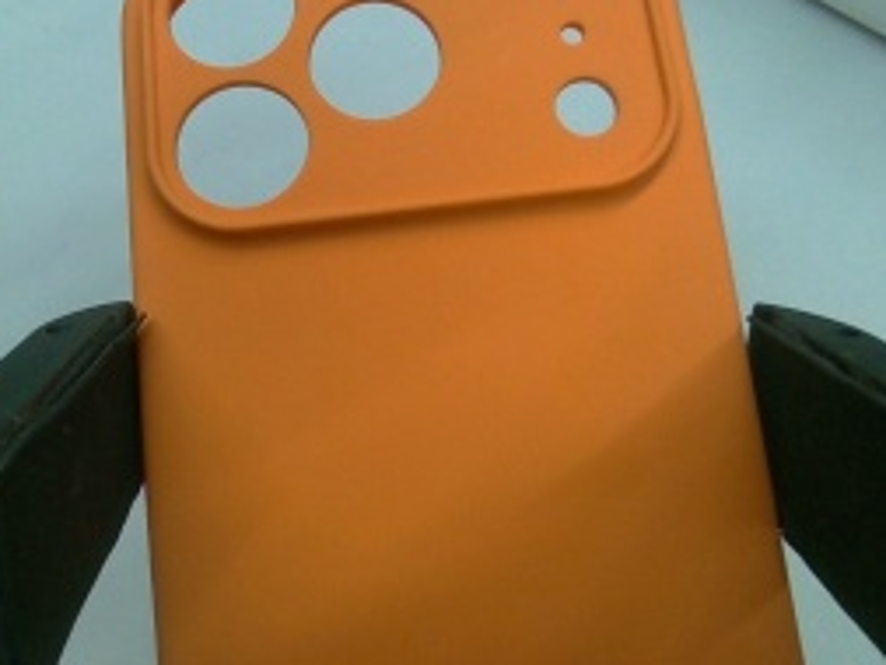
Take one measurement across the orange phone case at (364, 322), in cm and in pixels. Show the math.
Physical size ≈ 6.7 cm
Edges: (146, 338), (733, 295)
Apparent size = sqrt((733 - 146)^2 + (338 - 295)^2) = 589 px
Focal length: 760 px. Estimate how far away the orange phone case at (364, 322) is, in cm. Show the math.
Distance = focal length * physical size / apparent size = 760 * 6.7 / 589 = 8.6 cm
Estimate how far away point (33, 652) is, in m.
0.065
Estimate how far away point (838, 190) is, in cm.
25.0
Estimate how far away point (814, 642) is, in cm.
18.0
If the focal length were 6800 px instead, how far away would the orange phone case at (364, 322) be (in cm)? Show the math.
Distance = focal length * physical size / apparent size = 6800 * 6.7 / 589 = 77.4 cm
